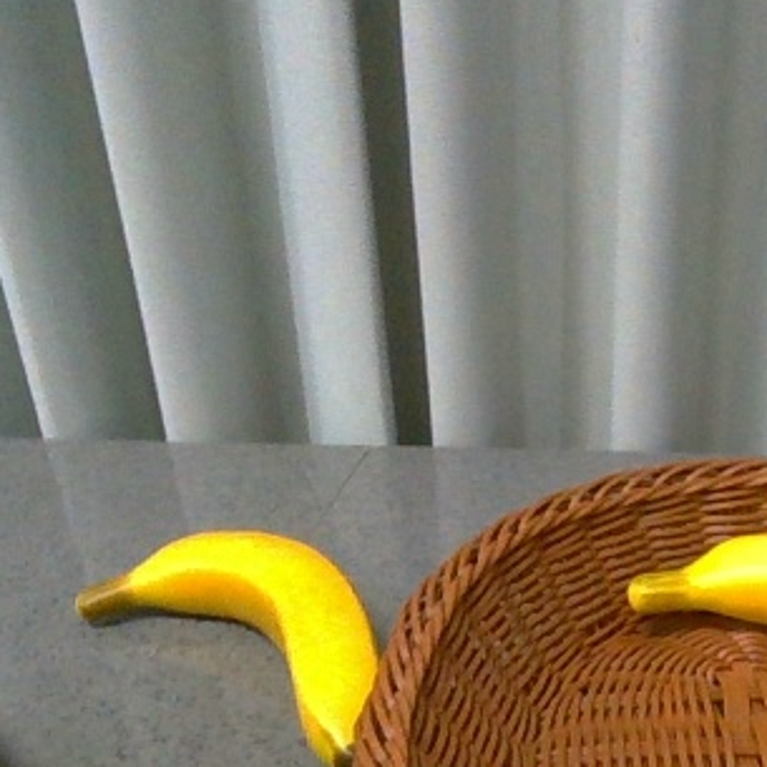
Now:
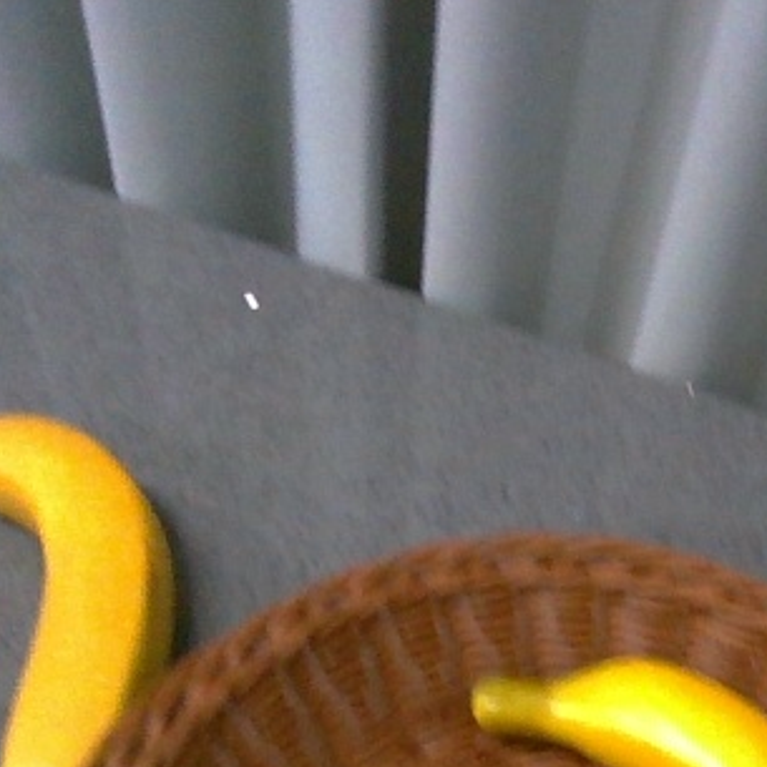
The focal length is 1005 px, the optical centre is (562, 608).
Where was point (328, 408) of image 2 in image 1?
[404, 513]
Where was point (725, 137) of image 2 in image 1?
[642, 253]
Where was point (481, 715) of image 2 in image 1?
[637, 601]
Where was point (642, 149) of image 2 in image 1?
[578, 290]
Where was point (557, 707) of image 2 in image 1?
[693, 580]
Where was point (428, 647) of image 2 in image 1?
[582, 564]
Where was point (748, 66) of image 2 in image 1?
[645, 200]
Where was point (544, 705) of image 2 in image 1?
[683, 580]
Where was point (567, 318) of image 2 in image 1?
[550, 437]
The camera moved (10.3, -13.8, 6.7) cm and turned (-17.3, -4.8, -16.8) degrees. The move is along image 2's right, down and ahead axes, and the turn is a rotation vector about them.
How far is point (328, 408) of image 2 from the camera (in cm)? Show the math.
Match in image 1: (404, 513)
Lens distortion: small
With the camera's turn undone = (404, 513) rotated by (17.3, 4.8, 16.8) degrees = (563, 160)
Disparity in y = 160 - 408 = -248 px
Pixels from centre = 160 - 608 = -448 px
Depth = (focal length · move down - pixels from centre · move ahead) / disparity = (1005 · (-13.8) - (-448) · 6.7) / (-248) = (-13869 - (-3001.6)) / (-248) = -10867.4 / (-248) = 43.8 cm
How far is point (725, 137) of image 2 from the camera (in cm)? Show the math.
Match in image 1: (642, 253)
Lens distortion: small
With the camera's turn undone = (642, 253) rotated by (17.3, 4.8, 16.8) degrees = (917, -84)
Disparity in y = -84 - 137 = -221 px
Pixels from centre = -84 - 608 = -692 px
Depth = (focal length · move down - pixels from centre · move ahead) / disparity = (1005 · (-13.8) - (-692) · 6.7) / (-221) = (-13869 - (-4636.4)) / (-221) = -9232.6 / (-221) = 41.8 cm
